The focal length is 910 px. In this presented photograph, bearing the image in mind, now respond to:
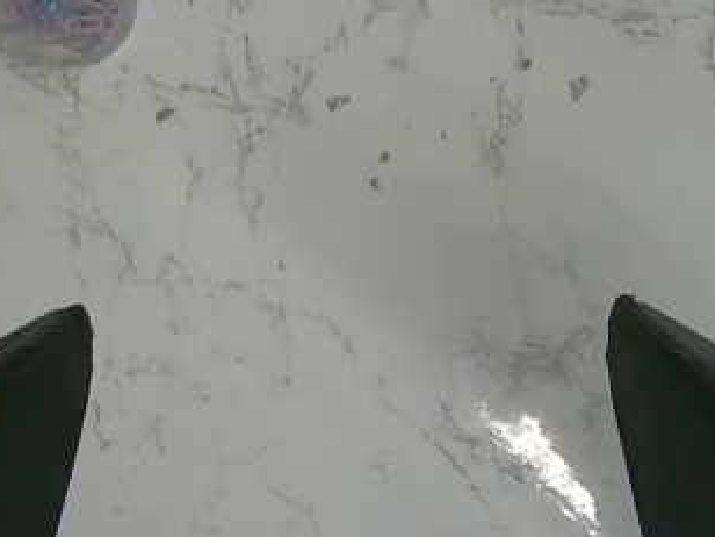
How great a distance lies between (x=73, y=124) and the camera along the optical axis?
1.439 ft

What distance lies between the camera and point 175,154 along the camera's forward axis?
1.383 feet

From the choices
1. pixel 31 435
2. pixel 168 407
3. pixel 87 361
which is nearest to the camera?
pixel 31 435

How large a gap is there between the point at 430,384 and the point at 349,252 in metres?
0.066

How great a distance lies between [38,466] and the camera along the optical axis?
127 mm

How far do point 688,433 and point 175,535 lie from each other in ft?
1.098

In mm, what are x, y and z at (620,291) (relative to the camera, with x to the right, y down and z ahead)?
(104, 9, 361)

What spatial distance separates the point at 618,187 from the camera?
0.364m

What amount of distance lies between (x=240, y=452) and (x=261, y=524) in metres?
0.032

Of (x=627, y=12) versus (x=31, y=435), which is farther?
(x=627, y=12)

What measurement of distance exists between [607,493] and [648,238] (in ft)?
0.331

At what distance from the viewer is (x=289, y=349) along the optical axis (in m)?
0.400

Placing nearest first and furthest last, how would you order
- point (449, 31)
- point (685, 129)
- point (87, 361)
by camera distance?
point (87, 361), point (685, 129), point (449, 31)

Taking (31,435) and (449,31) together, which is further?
(449,31)

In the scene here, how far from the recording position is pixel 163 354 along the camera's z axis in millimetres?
417

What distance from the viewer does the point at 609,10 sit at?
36.8 cm

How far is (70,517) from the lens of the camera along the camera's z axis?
42.6cm

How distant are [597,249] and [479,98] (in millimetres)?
80

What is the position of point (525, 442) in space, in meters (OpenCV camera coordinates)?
(0.067, 0.069, 0.369)

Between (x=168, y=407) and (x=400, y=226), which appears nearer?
(x=400, y=226)

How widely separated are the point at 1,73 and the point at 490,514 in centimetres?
31.6

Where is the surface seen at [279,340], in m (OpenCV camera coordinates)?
(-0.034, 0.031, 0.401)

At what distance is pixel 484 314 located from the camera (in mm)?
376
